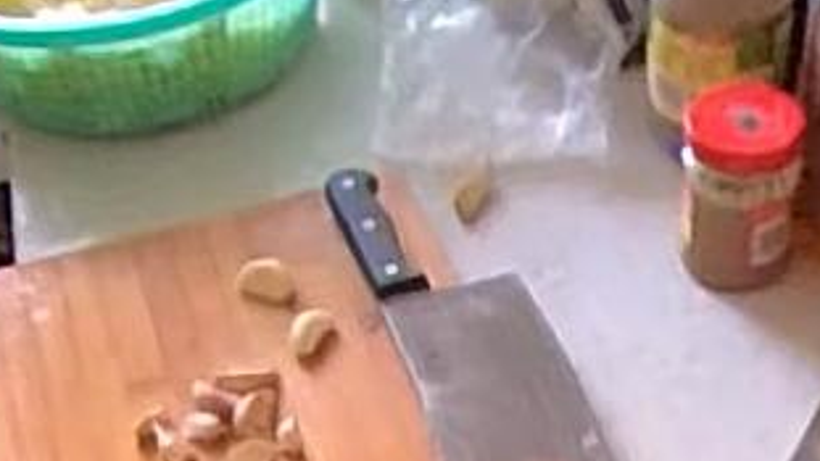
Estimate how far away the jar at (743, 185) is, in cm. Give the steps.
Edges: (746, 78), (737, 293)
Physical size ≈ 12.4 cm
Size in pixels = √((746 - 737)² + (293 - 78)²) = 215 px
Focal length ≈ 1560 px
Distance from the camera = focal length × physical size / size in pixels = 1560 × 12.4 / 215 = 90.0 cm
